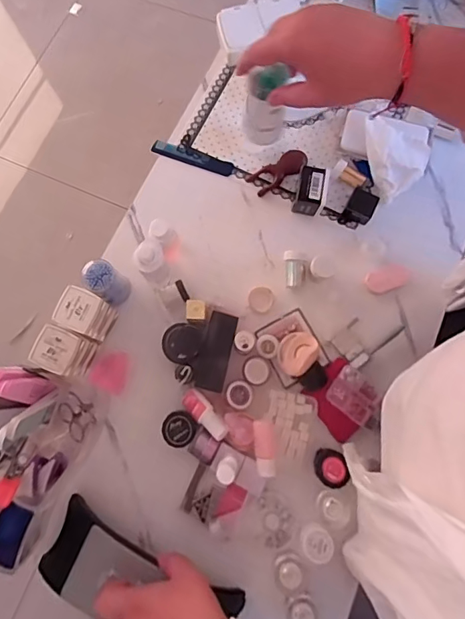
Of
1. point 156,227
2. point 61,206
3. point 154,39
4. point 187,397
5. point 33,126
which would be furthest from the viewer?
point 33,126

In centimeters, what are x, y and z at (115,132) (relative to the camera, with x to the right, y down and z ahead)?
(-39.4, -59.9, 142.8)

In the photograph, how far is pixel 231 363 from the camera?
61.7 cm

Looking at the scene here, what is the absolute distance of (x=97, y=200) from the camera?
142.8 cm

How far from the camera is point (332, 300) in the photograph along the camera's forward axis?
64.5cm

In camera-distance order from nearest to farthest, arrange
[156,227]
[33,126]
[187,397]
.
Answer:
[156,227] → [187,397] → [33,126]

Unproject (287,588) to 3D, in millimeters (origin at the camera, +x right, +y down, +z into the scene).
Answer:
(52, 283, 585)

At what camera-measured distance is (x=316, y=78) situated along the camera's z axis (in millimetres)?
365

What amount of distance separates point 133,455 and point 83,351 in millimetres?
141

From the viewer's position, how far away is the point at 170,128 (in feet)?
4.765

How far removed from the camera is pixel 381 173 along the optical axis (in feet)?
2.084

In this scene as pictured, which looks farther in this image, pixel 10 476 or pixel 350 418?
pixel 350 418

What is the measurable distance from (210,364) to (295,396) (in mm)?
109

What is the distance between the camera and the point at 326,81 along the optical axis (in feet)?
1.196

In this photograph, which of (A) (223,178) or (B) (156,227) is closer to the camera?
(B) (156,227)

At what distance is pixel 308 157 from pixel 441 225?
0.204 meters

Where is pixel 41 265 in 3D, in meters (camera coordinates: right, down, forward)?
(-0.586, -0.144, 1.362)

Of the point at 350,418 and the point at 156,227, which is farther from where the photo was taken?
the point at 350,418

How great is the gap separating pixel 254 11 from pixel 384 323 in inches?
20.18

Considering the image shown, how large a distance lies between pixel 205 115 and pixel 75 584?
23.89 inches

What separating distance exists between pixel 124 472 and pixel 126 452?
0.022m

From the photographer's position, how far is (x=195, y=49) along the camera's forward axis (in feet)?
5.113

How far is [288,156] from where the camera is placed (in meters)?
0.651
